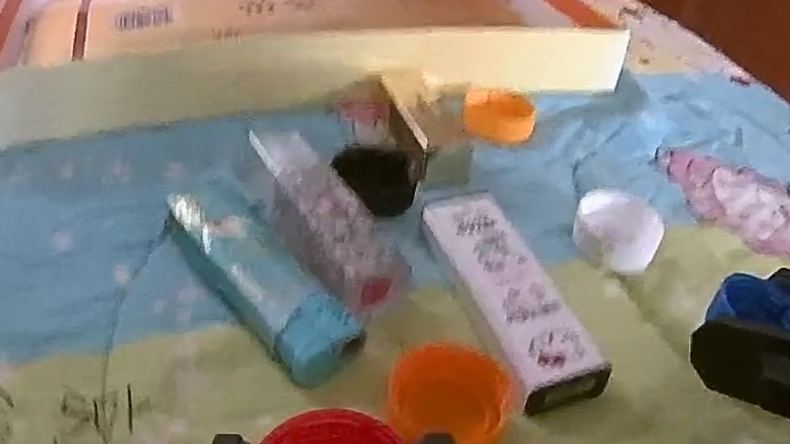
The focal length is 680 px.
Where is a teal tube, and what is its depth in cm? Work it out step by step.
Position in the image: (259, 298)
Endpoints: (227, 307), (290, 251)
Size in pixels = sqrt((290 - 227)^2 + (307 - 251)^2) = 84 px
Real size: about 2.4 cm
Depth = focal length * real size / size in pixels = 680 * 2.4 / 84 = 19.4 cm
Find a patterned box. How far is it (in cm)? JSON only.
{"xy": [334, 216], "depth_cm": 19.7}
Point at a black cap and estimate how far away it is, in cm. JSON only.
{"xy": [372, 178], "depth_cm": 23.1}
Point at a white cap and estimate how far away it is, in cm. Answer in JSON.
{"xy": [615, 227], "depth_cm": 21.1}
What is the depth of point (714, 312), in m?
0.15
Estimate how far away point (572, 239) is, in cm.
22.1
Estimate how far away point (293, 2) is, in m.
0.36
